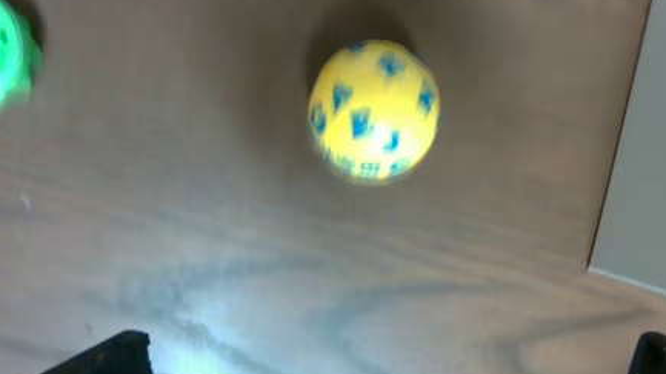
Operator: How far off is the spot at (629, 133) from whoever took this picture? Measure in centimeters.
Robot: 29.4 cm
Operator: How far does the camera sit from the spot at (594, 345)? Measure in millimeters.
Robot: 306 mm
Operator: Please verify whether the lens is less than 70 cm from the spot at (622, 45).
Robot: Yes
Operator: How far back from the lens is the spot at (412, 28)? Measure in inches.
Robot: 11.3 in
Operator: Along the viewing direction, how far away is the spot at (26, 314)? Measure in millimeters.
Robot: 271 mm
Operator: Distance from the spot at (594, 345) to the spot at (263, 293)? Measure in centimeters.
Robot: 21.2 cm
